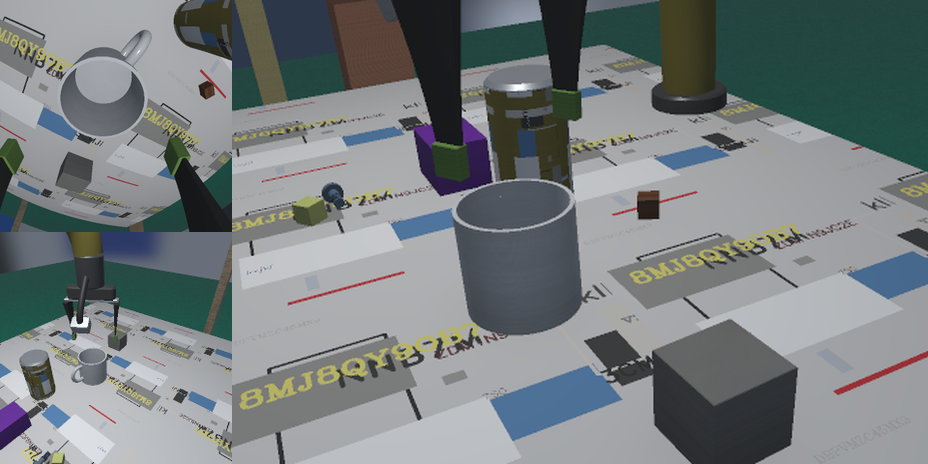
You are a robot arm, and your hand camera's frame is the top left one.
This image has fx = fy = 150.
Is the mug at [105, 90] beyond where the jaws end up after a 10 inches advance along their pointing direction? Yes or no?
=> No
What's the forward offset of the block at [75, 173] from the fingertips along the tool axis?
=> 78 millimeters
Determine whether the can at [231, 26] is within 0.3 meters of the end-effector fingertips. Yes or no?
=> Yes
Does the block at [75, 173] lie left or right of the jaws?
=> Left
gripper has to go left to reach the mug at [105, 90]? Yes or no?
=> No
